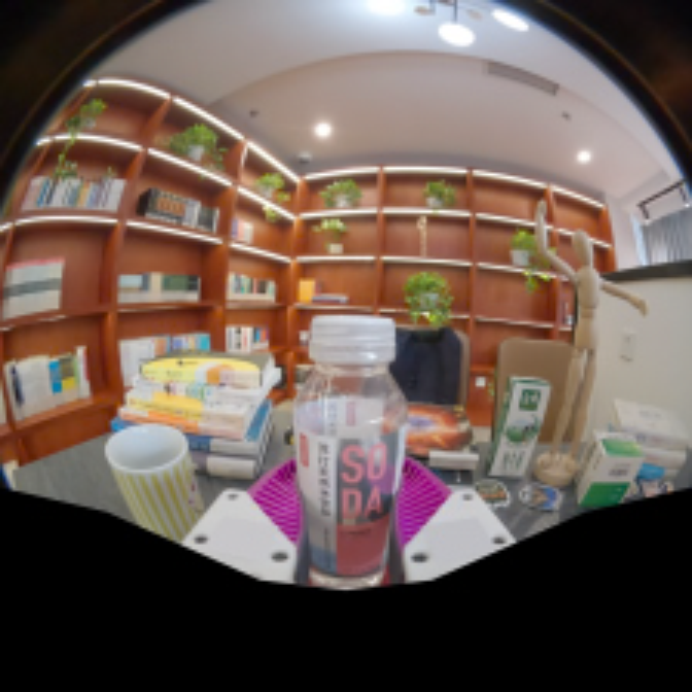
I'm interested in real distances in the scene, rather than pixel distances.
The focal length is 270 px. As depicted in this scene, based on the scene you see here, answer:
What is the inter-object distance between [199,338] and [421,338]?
1.442 metres

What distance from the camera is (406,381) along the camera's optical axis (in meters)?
0.871

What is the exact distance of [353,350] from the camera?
9.6 centimetres

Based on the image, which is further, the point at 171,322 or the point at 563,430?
the point at 171,322

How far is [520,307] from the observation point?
6.496ft

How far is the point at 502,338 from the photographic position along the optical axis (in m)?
2.069

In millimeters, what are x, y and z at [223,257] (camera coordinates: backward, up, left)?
(-1615, 582, 832)

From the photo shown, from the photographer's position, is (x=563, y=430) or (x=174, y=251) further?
(x=174, y=251)

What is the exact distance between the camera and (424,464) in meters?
0.274

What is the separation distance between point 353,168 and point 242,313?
5.424 feet

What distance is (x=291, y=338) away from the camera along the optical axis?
2.614 m

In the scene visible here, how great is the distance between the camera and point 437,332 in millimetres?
899

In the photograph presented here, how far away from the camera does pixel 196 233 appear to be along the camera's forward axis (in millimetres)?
1317

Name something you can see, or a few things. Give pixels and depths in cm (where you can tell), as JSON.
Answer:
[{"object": "pale green ribbed cup", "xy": [152, 480], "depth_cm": 12.7}, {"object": "clear plastic soda-water bottle", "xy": [347, 443]}, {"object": "cardboard box", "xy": [539, 393], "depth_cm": 25.8}, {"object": "potted plant", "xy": [427, 304], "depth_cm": 196.0}]

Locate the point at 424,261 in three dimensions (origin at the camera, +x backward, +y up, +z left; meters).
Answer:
(-2.063, 0.678, -0.626)

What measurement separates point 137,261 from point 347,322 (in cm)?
169.5

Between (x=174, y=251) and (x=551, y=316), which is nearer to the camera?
(x=174, y=251)

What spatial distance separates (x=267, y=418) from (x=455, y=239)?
2251mm
